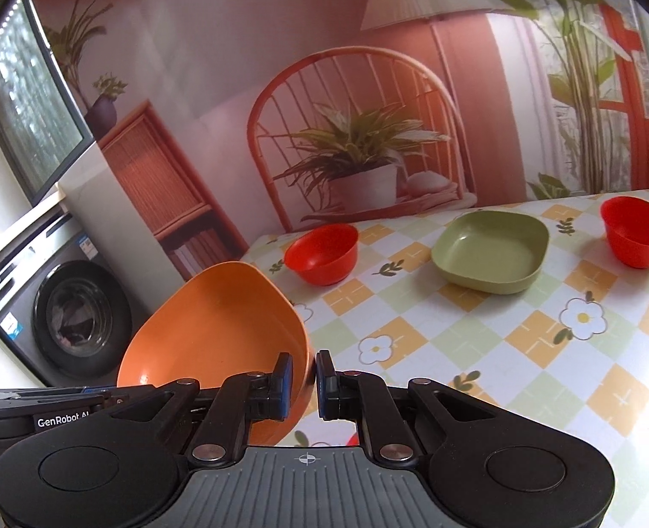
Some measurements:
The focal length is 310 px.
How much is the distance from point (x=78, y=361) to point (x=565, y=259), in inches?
61.6 inches
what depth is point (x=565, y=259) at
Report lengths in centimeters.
32.6 centimeters
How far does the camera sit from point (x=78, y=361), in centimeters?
100.5 centimeters
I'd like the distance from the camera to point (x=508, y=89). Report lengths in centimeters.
45.8 centimeters
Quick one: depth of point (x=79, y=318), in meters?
1.155 meters
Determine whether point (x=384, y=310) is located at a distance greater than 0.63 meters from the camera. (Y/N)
N
